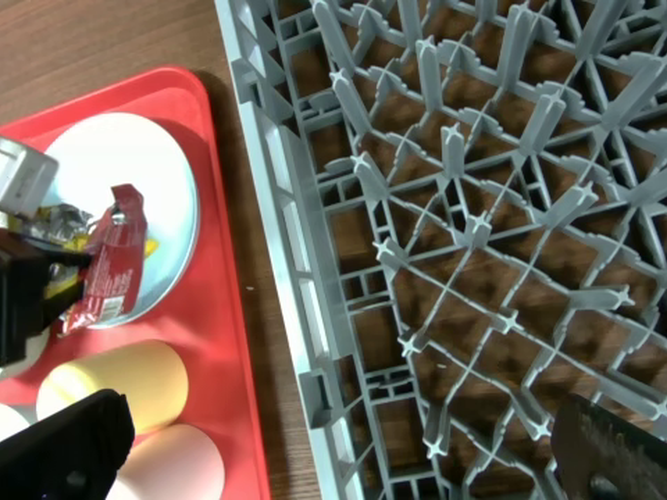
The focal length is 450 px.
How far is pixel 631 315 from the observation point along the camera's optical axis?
279 millimetres

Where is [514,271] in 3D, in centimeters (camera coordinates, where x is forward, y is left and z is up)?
(30.2, -12.2, -1.5)

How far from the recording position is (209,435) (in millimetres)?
358

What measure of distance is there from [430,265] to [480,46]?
0.166 m

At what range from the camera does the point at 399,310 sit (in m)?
0.319

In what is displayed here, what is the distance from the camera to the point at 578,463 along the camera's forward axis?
3.32 inches

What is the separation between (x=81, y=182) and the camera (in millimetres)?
413

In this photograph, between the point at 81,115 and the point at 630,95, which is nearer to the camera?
the point at 630,95

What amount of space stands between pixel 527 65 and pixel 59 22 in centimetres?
44.8

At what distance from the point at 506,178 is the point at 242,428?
0.271 metres

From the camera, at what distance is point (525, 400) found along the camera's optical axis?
282 mm

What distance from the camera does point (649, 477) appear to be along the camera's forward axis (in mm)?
66

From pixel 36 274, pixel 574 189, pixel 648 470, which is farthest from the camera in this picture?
pixel 36 274

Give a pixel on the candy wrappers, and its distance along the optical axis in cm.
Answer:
(110, 264), 33.1 cm

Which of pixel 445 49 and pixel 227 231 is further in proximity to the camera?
pixel 227 231

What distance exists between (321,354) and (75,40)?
1.344 feet

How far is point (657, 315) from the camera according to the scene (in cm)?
27.0

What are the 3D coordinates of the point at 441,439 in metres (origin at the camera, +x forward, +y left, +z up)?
(0.259, -0.062, -0.109)
